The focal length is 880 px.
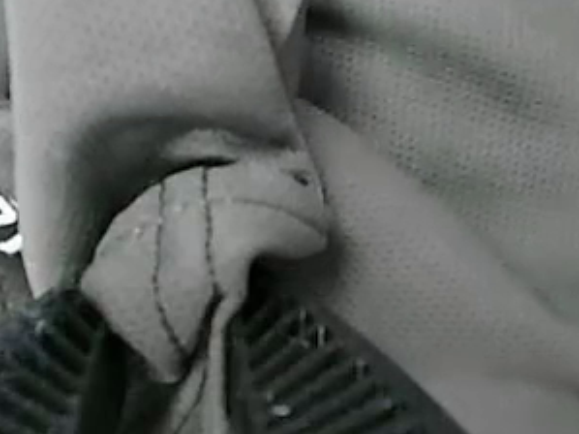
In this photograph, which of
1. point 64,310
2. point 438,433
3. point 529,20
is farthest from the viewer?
point 529,20

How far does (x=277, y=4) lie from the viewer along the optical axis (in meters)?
0.139

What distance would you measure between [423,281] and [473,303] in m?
0.010

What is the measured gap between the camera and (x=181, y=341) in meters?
0.137

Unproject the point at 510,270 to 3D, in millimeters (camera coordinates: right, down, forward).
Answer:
(39, 9, 163)

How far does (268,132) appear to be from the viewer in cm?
14.2

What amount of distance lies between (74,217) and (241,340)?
33 millimetres

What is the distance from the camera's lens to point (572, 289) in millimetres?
167

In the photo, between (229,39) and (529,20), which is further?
(529,20)

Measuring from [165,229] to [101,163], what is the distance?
1.4cm

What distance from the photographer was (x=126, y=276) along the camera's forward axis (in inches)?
5.27

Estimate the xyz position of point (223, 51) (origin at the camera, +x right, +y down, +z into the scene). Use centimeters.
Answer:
(-1.0, -2.5, 13.0)

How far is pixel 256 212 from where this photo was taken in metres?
0.138

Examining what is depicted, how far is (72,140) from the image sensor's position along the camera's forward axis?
0.130 meters

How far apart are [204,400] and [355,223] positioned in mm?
38

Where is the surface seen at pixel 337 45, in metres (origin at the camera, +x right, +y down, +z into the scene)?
(0.009, -0.031, 0.157)

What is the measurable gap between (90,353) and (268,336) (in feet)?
0.084

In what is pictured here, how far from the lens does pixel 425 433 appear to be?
111 mm

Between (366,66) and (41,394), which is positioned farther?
(366,66)

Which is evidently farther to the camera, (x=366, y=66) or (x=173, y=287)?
(x=366, y=66)

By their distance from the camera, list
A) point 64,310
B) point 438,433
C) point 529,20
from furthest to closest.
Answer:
point 529,20, point 64,310, point 438,433

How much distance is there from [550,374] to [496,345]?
0.041ft

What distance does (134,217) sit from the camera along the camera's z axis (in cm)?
13.7
